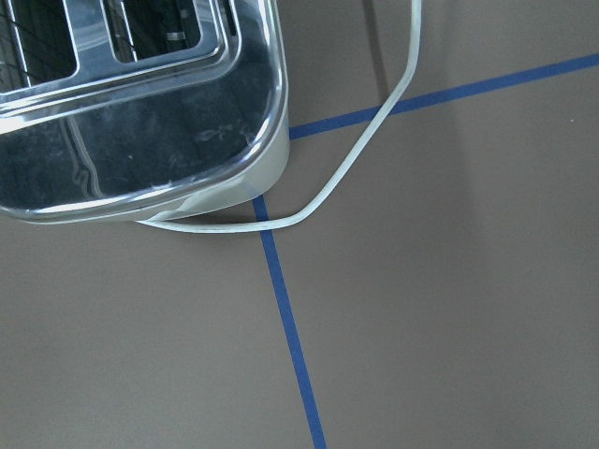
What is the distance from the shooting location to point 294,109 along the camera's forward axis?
14.37 inches

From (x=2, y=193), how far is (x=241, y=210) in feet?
0.65

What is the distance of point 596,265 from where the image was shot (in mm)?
368

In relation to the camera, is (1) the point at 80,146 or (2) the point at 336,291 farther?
(2) the point at 336,291

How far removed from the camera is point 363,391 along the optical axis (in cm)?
37.1

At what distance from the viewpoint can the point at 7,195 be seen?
183mm

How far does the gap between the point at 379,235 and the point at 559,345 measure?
18.1cm

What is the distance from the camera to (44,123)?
0.593ft

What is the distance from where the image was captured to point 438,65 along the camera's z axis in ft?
1.20

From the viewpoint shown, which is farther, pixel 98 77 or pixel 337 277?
pixel 337 277

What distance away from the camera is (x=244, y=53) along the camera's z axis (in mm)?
182

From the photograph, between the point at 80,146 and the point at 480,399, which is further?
the point at 480,399

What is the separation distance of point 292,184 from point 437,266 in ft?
0.46

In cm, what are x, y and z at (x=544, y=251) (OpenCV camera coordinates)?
(20.7, 2.1, 36.8)

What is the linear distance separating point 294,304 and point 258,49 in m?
0.23

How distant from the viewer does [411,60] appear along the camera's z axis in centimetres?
34.2

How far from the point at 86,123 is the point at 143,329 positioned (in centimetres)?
23.3

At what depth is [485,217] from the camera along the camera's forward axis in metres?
0.37

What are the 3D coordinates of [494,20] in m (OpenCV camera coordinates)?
(0.164, -0.173, 0.364)

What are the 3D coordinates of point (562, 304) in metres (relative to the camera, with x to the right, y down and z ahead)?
(0.224, 0.067, 0.369)

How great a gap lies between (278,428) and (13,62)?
0.32 m
